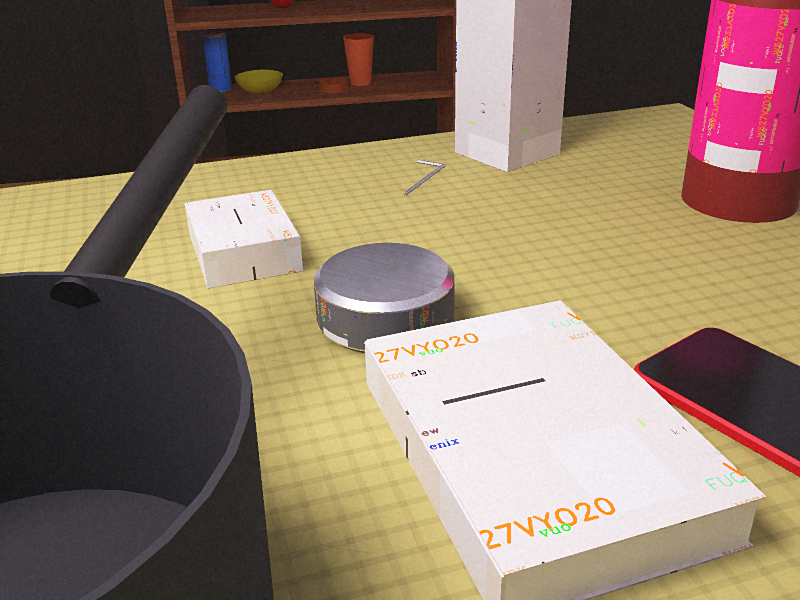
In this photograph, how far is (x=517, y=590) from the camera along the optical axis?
316mm

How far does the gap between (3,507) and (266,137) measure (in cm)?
283.6

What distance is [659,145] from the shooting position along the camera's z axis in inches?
30.86

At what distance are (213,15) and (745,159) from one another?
1.487m

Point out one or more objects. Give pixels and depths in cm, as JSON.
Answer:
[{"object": "box", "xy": [243, 238], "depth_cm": 56.2}, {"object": "hex key", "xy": [426, 177], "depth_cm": 71.9}]

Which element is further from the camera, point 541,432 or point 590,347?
point 590,347

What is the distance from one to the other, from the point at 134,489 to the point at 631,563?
22.1cm

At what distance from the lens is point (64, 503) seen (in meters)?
0.379

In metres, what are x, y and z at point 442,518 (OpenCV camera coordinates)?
(0.019, 0.096, 0.367)

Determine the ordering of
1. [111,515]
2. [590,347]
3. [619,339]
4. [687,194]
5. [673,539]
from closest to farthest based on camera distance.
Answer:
[673,539]
[111,515]
[590,347]
[619,339]
[687,194]

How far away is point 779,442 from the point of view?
1.306 feet

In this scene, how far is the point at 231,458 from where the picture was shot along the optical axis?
0.234 meters

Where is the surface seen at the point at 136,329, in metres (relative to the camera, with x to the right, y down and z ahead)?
(-0.106, 0.012, 0.336)

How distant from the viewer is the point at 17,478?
1.238 feet

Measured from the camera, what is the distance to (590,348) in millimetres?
435

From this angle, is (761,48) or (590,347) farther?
(761,48)

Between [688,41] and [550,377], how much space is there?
313.9cm

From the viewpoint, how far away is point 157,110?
8.216 ft
